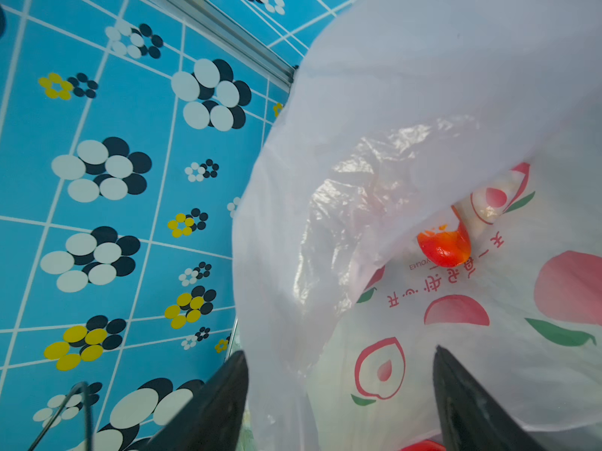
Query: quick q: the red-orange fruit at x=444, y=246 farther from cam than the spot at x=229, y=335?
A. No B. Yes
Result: A
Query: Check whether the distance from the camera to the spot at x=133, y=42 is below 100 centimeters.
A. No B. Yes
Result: B
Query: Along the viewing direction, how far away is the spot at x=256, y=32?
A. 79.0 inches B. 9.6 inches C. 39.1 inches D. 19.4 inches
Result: D
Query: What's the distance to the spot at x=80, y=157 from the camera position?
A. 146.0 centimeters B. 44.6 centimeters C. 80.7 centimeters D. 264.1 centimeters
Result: B
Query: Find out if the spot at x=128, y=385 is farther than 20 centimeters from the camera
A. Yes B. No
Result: A
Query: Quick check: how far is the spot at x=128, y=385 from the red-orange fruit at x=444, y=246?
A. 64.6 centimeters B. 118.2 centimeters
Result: A
